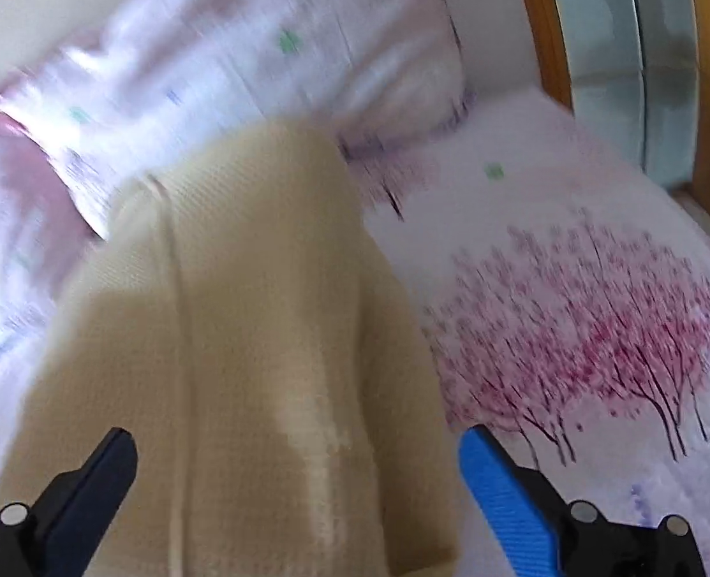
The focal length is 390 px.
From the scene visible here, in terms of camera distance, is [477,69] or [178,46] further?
[477,69]

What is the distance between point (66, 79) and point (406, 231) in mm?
392

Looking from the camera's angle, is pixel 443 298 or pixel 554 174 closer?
pixel 443 298

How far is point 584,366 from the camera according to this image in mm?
209

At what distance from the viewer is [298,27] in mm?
305

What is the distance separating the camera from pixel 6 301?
45.3 cm

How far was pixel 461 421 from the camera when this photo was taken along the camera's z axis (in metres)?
0.21

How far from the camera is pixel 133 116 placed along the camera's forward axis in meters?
0.34

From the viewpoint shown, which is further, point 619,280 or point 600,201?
point 600,201

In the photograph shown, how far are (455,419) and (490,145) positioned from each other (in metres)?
0.31

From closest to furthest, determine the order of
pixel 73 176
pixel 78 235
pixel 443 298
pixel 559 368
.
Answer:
pixel 559 368 < pixel 443 298 < pixel 73 176 < pixel 78 235

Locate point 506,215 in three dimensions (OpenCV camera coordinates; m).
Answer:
(0.132, -0.064, 0.318)

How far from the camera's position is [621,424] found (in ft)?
0.58

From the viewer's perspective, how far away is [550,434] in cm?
19.0

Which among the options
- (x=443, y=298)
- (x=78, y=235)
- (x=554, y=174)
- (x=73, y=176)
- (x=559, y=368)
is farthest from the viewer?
(x=78, y=235)

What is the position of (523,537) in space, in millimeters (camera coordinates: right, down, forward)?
(40, 54, 69)

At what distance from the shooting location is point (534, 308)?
249 millimetres

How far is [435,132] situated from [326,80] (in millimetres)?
154

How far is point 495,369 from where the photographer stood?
0.23 metres

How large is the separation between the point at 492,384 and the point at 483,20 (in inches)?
20.42

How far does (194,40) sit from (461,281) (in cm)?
31.8

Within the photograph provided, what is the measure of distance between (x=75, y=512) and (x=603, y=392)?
0.25m

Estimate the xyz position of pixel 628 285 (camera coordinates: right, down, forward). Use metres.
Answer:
(0.199, -0.007, 0.233)
